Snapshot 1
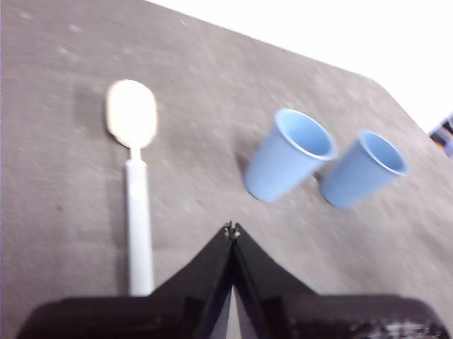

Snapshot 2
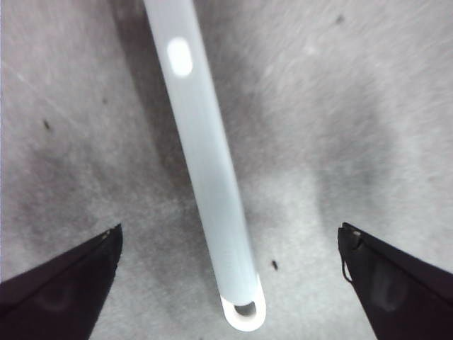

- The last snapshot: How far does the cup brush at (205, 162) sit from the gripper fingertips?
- about 1.5 inches
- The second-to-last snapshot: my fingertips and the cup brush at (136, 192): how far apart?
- about 8.8 inches
